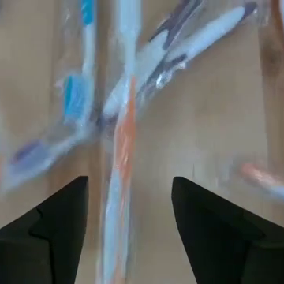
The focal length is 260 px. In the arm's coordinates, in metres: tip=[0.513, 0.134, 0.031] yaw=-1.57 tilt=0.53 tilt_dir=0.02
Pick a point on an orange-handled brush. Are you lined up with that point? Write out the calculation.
Orange-handled brush: pixel (122, 150)
Going straight down, the gripper lands at: (124, 186)
Error right in the image ~ -0.001 m
Error up in the image ~ 0.020 m
Image right, in the arm's axes = (cos(yaw), sin(yaw)) = (cos(-1.57), sin(-1.57)) = (0.001, -1.000)
Image up, in the arm's axes = (-sin(yaw), cos(yaw)) = (1.000, 0.001)
Move = error right * image right + error up * image up = -0.001 * (0.001, -1.000) + 0.020 * (1.000, 0.001) = (0.020, 0.001) m
Target = tip + move = (0.513, 0.134) + (0.020, 0.001) = (0.533, 0.135) m
Distance to move = sqrt(0.020**2 + 0.001**2) = 0.02002 m
Lined up (within 0.02 m)? 0.02002 >= 0.02, so no
